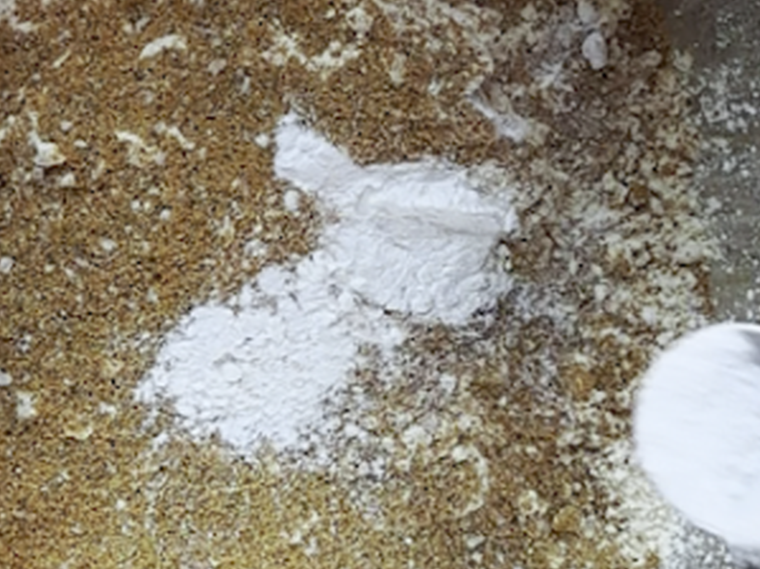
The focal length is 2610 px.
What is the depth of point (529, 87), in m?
0.34
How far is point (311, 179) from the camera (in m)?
0.34
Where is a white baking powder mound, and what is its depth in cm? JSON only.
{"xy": [334, 293], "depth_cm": 33.5}
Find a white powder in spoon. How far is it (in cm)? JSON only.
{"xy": [746, 435], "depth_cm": 29.1}
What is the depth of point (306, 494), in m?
0.34
